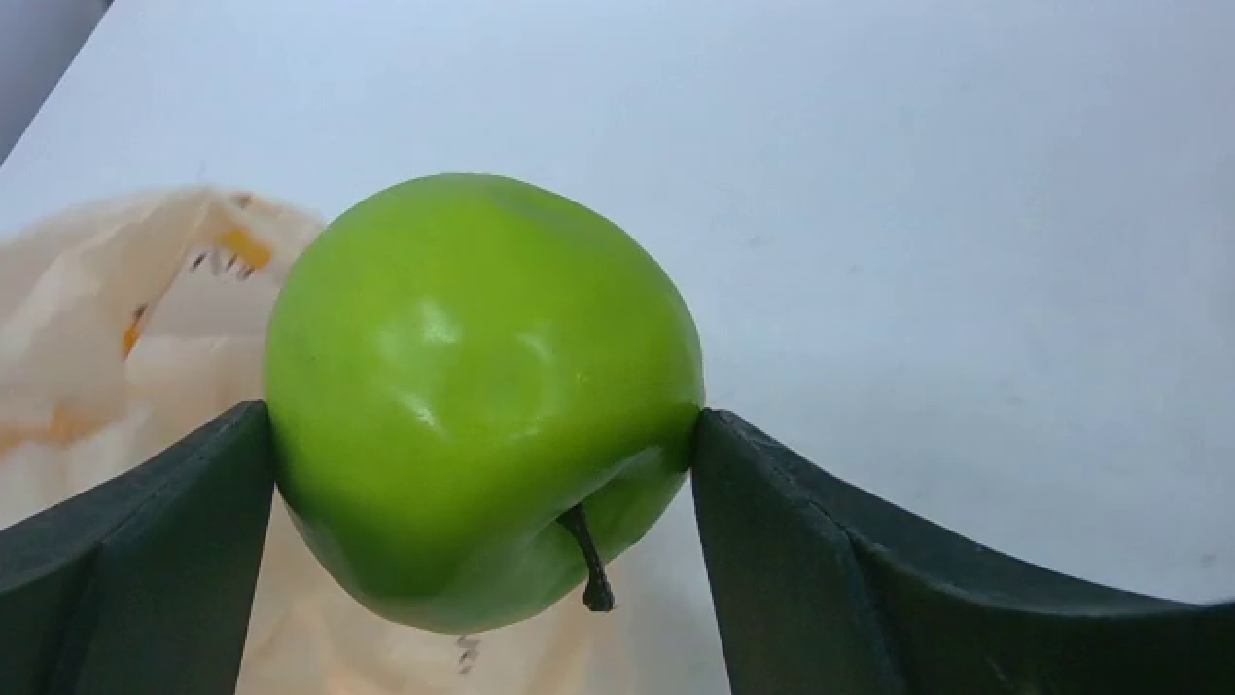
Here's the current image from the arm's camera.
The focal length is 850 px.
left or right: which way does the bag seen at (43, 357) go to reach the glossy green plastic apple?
right
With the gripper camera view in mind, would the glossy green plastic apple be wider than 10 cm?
nope
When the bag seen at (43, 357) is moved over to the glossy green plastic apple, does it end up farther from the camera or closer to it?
closer
